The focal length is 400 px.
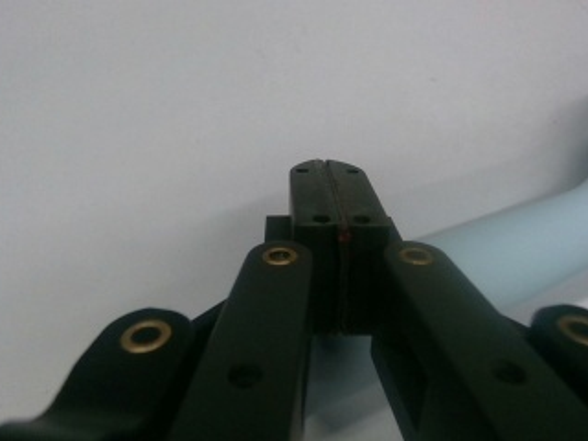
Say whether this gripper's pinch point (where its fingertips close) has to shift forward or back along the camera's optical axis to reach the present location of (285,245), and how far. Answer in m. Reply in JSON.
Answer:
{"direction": "back", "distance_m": 0.025}

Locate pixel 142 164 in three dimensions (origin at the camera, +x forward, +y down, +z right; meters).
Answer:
(0.143, -0.020, -0.054)

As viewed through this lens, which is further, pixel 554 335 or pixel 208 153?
pixel 208 153

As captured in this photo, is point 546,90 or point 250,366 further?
point 546,90

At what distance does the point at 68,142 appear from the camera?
151 millimetres

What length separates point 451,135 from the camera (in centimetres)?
13.7

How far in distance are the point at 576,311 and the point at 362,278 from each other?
3.9 centimetres

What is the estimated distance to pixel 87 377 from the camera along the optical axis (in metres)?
0.055

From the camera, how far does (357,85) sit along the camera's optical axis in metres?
0.150

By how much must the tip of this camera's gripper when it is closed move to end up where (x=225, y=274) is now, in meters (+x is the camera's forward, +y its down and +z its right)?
(0.017, 0.021, -0.029)

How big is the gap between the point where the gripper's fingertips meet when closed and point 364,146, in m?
0.041

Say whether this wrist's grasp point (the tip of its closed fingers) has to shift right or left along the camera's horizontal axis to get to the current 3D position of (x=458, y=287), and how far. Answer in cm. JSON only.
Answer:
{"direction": "right", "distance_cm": 2.1}

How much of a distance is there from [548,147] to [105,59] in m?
0.173

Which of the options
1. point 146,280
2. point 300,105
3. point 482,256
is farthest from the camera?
point 300,105

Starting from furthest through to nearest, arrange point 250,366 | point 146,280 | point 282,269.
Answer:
point 146,280 → point 282,269 → point 250,366

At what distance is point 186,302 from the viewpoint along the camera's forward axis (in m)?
0.122

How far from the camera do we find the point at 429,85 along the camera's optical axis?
14.7 cm

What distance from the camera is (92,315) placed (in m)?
0.123

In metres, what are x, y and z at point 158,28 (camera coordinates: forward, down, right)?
(0.171, -0.082, -0.058)

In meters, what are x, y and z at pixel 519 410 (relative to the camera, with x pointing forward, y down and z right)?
(0.046, 0.023, 0.027)

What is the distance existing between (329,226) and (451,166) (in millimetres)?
69

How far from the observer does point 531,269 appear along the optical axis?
0.325 ft

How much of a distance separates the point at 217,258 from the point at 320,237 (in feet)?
0.169

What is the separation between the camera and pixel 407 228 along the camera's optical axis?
4.91 inches

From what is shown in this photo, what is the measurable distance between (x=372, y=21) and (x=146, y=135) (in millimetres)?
101

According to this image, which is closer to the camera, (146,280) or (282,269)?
(282,269)

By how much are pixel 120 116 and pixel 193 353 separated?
4.74 inches
